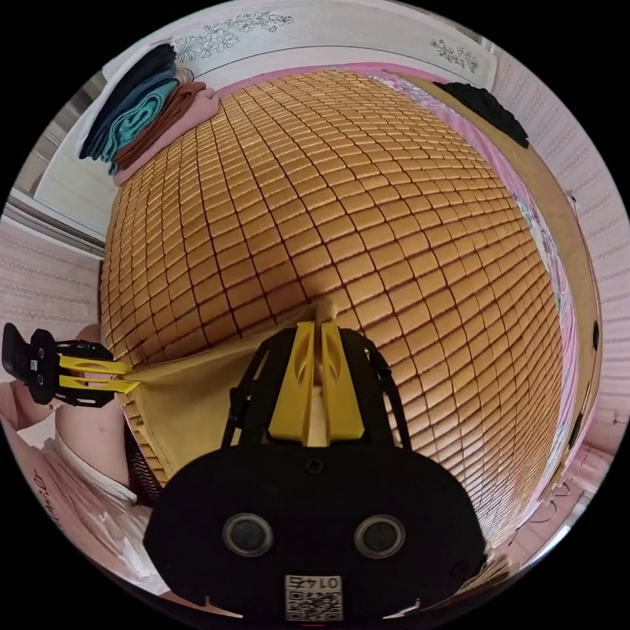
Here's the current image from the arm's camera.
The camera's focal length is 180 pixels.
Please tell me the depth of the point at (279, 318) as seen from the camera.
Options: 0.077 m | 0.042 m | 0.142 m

0.142 m

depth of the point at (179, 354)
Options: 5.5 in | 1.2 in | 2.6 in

5.5 in

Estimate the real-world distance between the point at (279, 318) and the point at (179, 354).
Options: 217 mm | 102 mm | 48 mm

102 mm

